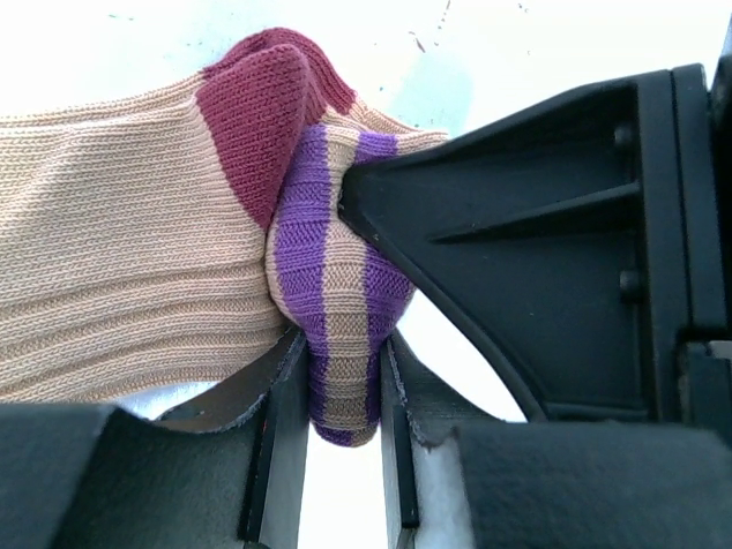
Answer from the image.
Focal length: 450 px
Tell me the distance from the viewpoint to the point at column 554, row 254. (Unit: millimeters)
That's 90 mm.

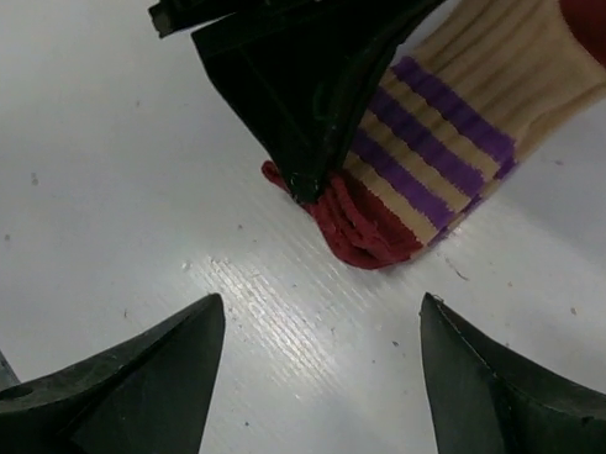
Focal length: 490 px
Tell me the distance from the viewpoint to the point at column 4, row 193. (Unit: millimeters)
That's 323 mm.

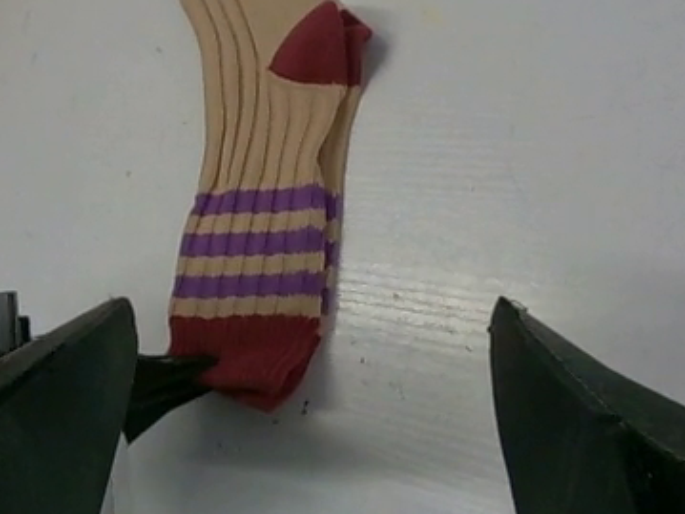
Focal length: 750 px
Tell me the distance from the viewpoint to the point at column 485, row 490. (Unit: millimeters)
That's 290 mm.

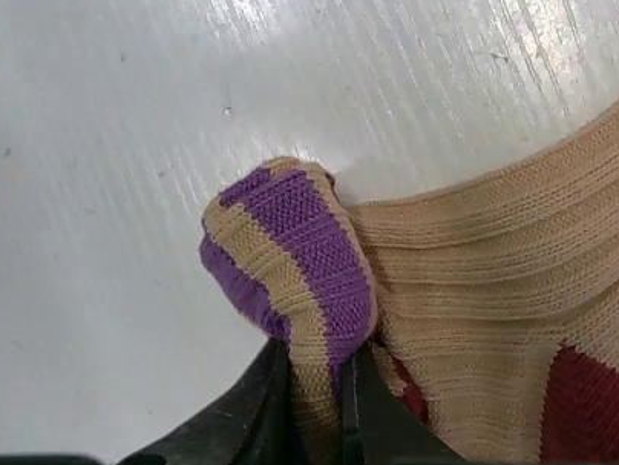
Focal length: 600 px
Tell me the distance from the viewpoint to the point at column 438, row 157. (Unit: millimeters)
That's 149 mm.

